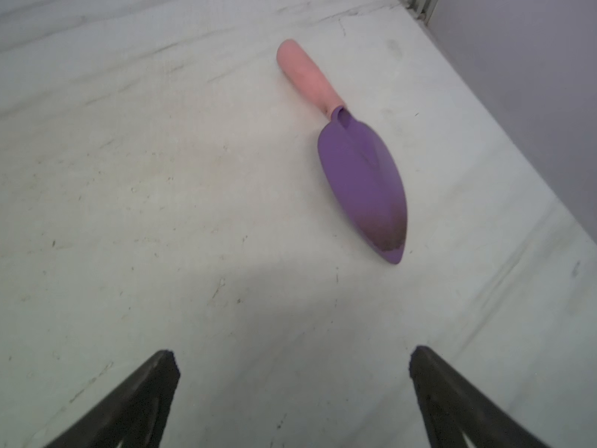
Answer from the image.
- What lateral offset separates the purple trowel near (363, 179) from the gripper's fingertips? A rough figure will do.
- right 5 cm
- I want to point straight at the purple trowel near (363, 179). In my camera view, up or down?
- up
- By how much should the gripper move forward to bring its tips level with the purple trowel near (363, 179)? A rough figure will do.
- 11 cm
